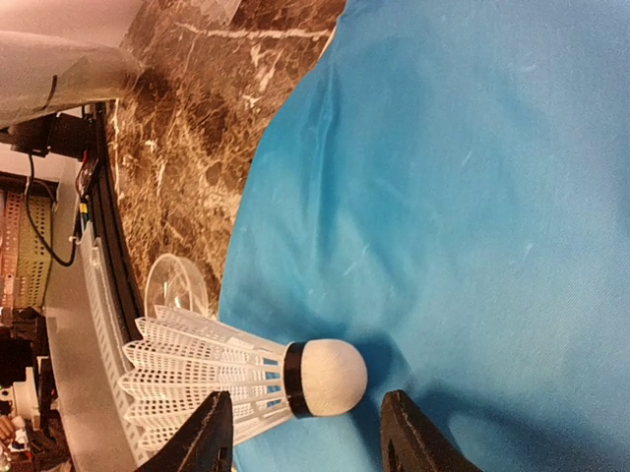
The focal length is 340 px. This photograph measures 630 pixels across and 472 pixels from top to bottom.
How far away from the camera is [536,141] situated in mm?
78

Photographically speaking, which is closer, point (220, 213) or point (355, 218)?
point (355, 218)

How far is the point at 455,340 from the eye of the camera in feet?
0.295

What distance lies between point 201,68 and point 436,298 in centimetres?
24.3

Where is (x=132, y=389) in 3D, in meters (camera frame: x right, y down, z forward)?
(-0.075, 0.066, 0.122)

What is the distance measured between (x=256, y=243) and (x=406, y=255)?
0.066 m

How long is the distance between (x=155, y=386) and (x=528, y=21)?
0.191 metres

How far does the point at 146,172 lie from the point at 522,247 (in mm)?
286

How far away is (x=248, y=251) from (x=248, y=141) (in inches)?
2.80

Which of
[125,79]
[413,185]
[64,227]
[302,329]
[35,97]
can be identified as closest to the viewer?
[413,185]

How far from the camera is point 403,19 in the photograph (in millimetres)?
107

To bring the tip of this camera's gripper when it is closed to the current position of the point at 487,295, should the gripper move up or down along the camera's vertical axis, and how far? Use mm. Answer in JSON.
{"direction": "up", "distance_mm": 35}

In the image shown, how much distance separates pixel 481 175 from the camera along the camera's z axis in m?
0.090

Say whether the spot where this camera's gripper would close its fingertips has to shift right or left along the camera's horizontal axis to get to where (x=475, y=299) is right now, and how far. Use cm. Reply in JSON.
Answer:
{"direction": "right", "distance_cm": 4.8}

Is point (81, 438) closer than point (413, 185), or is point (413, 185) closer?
point (413, 185)

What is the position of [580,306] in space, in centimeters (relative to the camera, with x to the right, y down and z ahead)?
(7.1, 1.8, 6.6)

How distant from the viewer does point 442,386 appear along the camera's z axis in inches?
3.55

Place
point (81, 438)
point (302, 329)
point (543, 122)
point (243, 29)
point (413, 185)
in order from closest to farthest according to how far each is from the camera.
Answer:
point (543, 122)
point (413, 185)
point (302, 329)
point (243, 29)
point (81, 438)

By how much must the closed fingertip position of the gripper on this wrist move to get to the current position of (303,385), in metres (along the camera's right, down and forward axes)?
(-0.001, -0.006, 0.003)

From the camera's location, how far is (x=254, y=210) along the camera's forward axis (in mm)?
146

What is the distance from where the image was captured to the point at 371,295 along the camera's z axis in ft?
0.363

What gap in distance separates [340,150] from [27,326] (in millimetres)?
3473

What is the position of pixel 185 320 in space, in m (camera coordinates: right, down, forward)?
(-0.047, 0.033, 0.125)

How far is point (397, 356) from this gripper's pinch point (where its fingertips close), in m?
0.033

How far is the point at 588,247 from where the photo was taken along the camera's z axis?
0.067m

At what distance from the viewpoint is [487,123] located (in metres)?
0.089

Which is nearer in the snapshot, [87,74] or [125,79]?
[87,74]
